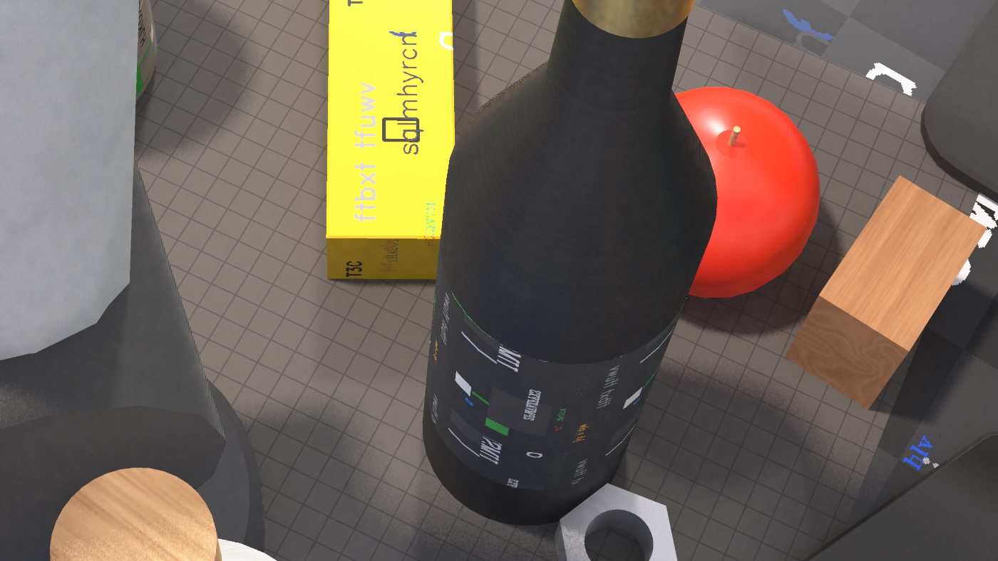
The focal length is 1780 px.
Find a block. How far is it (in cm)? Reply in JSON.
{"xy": [885, 292], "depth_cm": 63.6}
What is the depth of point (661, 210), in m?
0.465
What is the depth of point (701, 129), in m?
0.641
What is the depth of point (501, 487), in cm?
61.4
